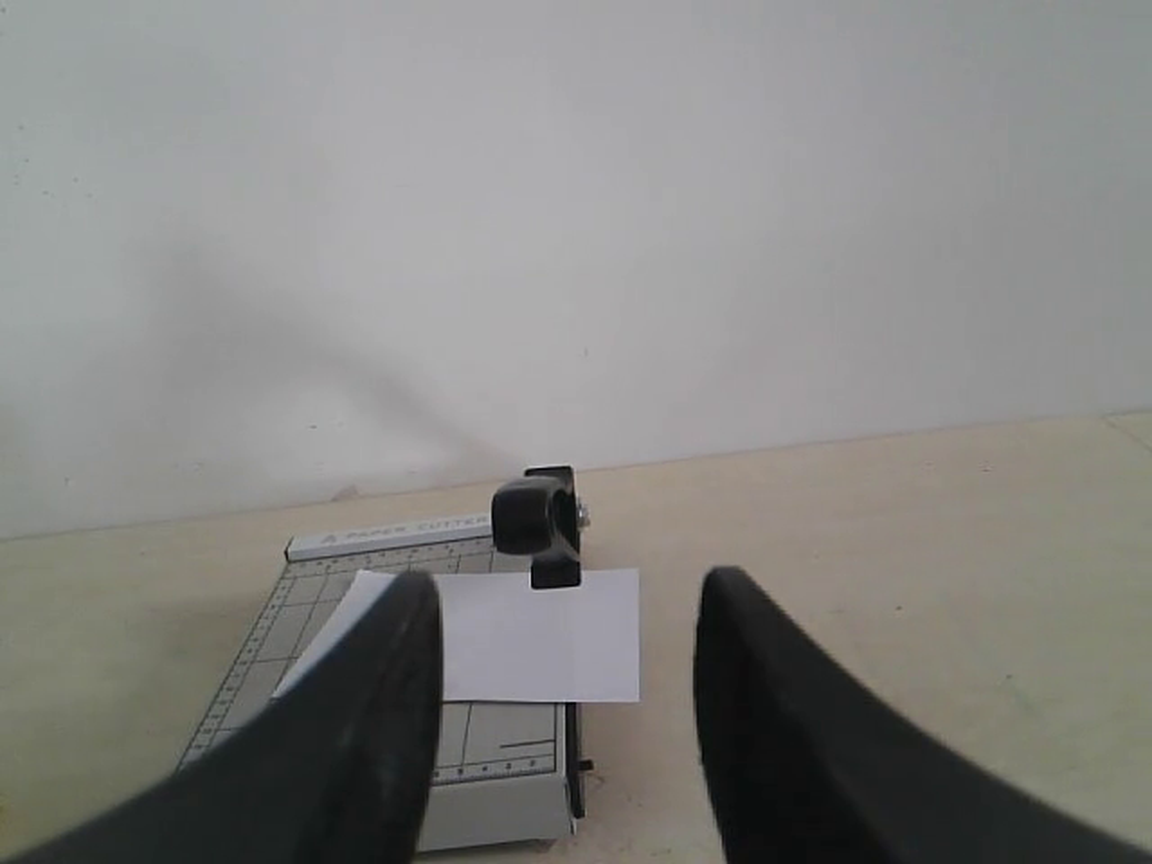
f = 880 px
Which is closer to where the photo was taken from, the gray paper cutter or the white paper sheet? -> gray paper cutter
